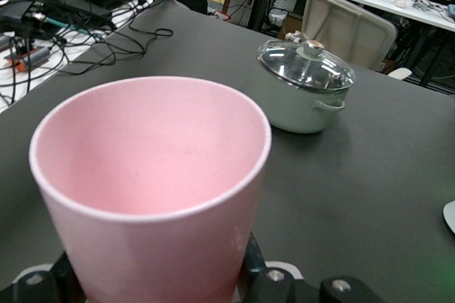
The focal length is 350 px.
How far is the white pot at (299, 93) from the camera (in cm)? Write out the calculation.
Actual span ≈ 20.2 cm
Edge pixels: (281, 128), (312, 46)
Span in the image = √((312 − 281)² + (128 − 46)²) = 88 px
Distance = focal length × actual span / span in the image = 350 × 20.2 / 88 = 80.3 cm
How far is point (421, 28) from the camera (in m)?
2.299
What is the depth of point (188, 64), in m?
1.019
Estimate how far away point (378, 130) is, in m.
0.946
